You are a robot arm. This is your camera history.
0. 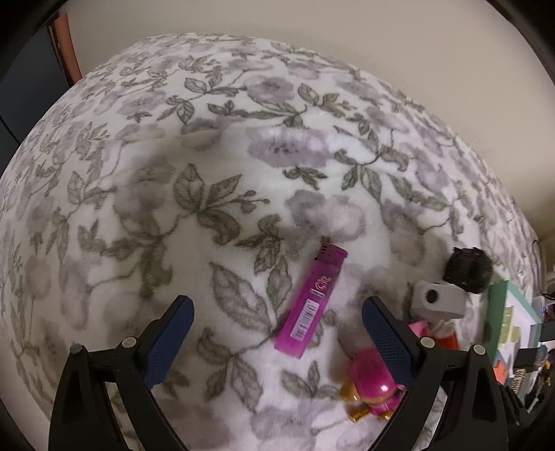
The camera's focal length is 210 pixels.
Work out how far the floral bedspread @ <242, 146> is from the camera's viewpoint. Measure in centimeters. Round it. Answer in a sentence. It's roughly 18 cm from the lens.
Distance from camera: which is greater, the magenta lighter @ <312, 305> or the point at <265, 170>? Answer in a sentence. The point at <265, 170> is the farther one.
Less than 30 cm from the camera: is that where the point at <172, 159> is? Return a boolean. True
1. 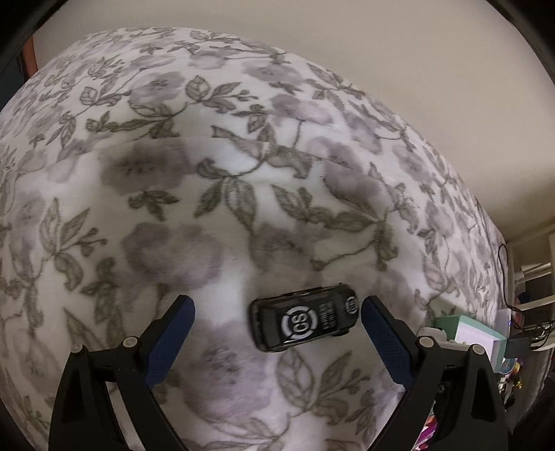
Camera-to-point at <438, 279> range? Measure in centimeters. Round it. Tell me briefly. Somewhere near 18 cm.
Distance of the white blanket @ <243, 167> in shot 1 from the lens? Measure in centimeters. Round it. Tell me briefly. Around 15 cm.
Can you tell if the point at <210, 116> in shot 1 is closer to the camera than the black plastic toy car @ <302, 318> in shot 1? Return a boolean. False
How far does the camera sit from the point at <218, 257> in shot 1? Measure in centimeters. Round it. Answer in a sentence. Its depth is about 13 cm.
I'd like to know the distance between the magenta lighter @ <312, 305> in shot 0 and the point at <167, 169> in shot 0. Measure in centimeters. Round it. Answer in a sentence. The distance is about 16 cm.
